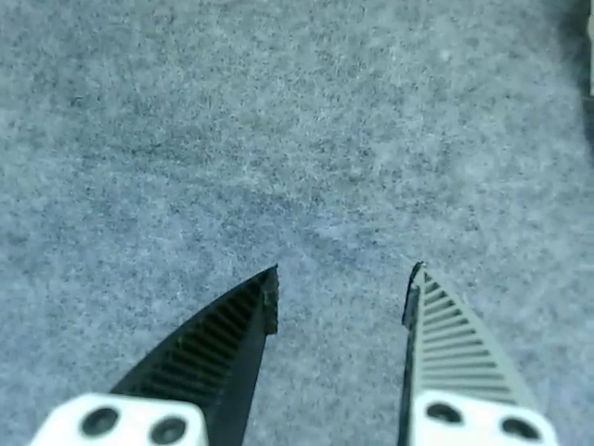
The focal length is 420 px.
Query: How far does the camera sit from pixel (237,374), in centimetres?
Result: 9.7 cm.
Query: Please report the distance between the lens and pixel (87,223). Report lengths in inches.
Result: 6.6 in.
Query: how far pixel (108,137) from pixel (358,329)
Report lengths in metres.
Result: 0.125 m.
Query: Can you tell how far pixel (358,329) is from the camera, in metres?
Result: 0.151 m.
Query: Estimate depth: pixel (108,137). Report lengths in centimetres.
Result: 17.2 cm.
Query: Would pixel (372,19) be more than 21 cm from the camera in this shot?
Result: No.
